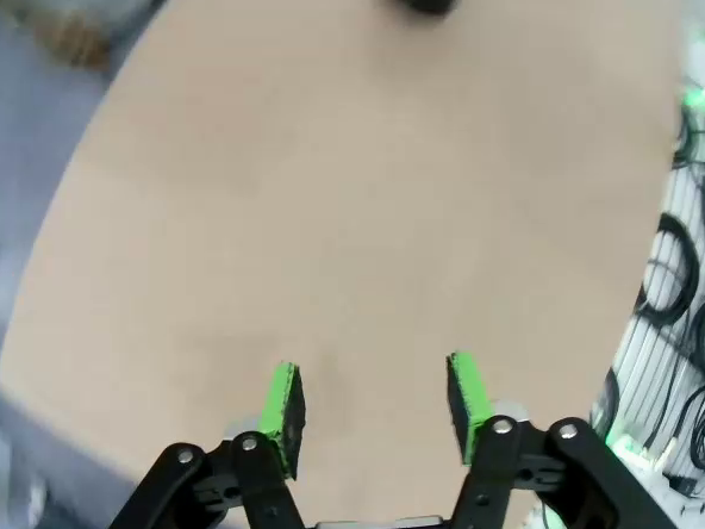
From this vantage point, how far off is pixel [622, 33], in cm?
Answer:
41.7 cm
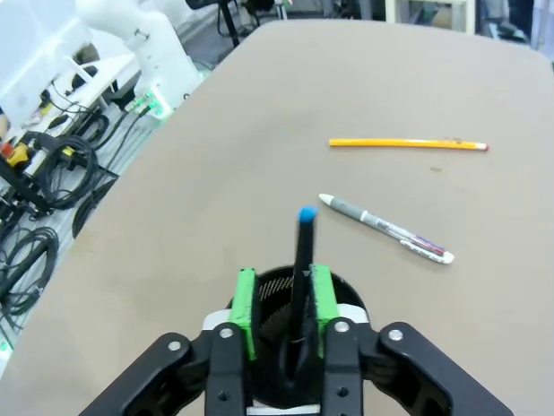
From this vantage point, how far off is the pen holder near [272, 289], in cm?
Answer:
17.4 cm
